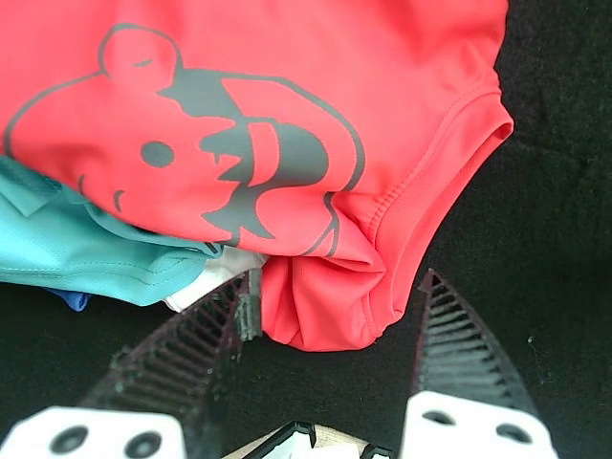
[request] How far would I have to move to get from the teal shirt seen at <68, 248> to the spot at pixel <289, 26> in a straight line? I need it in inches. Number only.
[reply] 5.8
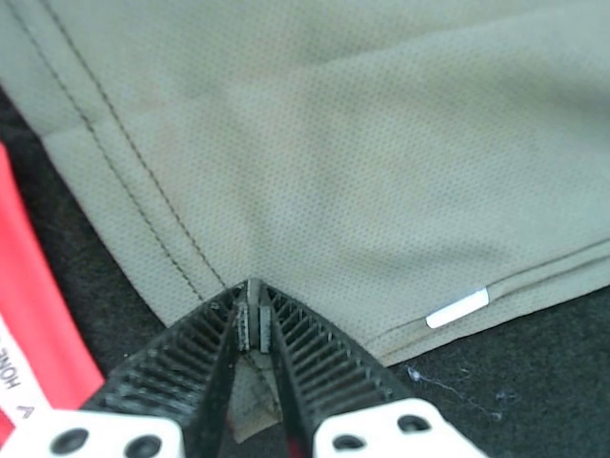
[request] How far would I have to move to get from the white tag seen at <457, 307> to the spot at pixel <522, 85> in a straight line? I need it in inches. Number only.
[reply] 3.1
